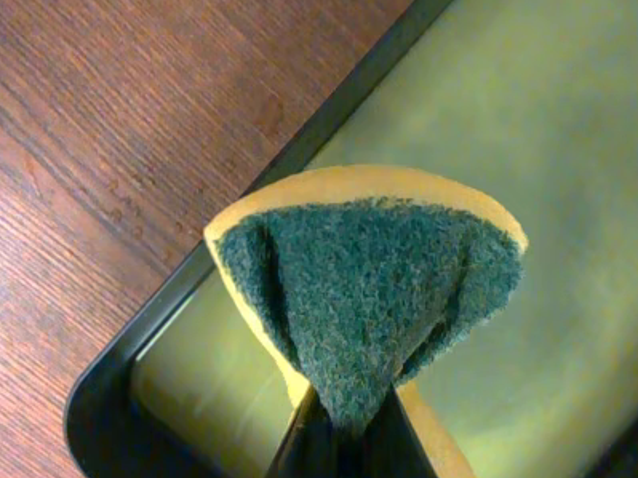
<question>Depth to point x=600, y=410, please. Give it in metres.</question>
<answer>0.21 m</answer>
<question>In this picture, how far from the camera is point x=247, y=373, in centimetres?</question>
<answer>21 cm</answer>
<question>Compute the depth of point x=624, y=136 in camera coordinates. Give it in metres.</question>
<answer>0.20 m</answer>
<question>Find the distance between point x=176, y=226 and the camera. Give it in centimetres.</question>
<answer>20 cm</answer>
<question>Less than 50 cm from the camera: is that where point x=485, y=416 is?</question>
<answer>yep</answer>
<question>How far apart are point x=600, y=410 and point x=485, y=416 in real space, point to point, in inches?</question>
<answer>2 in</answer>
